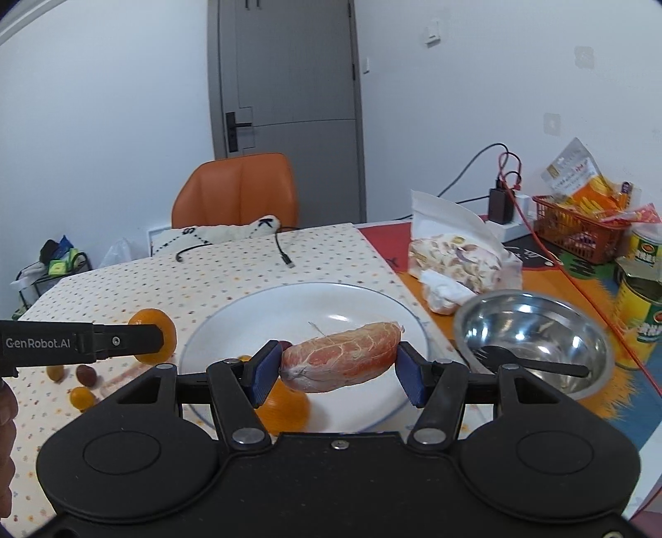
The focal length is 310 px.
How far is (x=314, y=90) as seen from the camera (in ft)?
5.213

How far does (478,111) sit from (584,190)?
1.571 feet

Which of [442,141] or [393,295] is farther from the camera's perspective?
[442,141]

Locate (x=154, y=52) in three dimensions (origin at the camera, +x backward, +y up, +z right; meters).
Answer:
(-1.205, 1.285, -1.083)

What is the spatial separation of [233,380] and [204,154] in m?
1.815

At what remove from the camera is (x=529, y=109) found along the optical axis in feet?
1.995

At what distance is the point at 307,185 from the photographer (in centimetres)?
181.7

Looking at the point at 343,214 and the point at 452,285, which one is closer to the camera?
the point at 452,285

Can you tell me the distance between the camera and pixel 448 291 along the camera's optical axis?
12.88 inches

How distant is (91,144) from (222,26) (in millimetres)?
1050

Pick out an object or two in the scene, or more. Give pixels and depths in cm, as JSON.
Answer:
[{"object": "black spoon", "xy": [533, 361], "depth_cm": 22.7}, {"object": "shiny metal bowl", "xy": [533, 327], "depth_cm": 25.1}]

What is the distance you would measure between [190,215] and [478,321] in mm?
994

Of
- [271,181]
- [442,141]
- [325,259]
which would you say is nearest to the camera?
[325,259]

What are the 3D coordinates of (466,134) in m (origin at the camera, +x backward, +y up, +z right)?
(-0.889, 0.458, 0.419)

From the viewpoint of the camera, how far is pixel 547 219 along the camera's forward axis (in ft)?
1.747

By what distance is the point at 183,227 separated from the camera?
0.939 metres

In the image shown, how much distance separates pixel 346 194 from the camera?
1911 mm

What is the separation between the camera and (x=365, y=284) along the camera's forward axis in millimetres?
412
